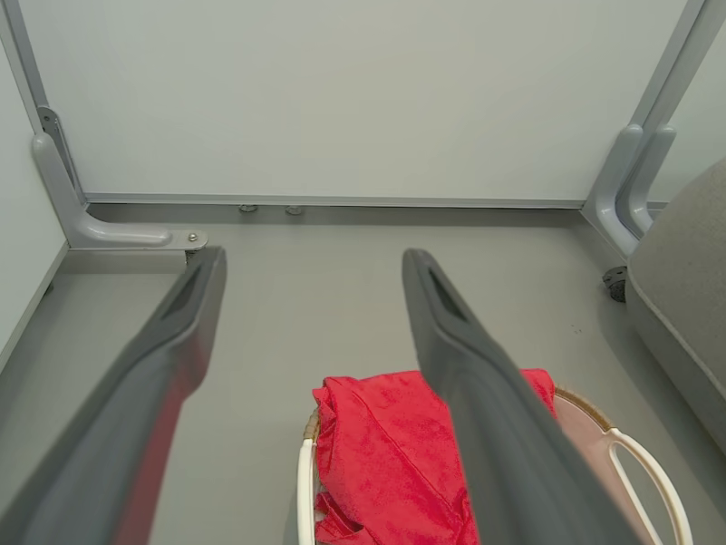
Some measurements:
the clothing at (387, 470) distance from lens: 416mm
the point at (674, 370) z distance from camera: 643mm
farther from viewpoint the point at (150, 178) vs the point at (706, 334): the point at (150, 178)
how much farther the point at (393, 227) is than the point at (412, 3): 295mm
line length the clothing at (387, 470) to the point at (487, 408): 374mm
far object the point at (542, 97) vs the point at (487, 408): the point at (542, 97)
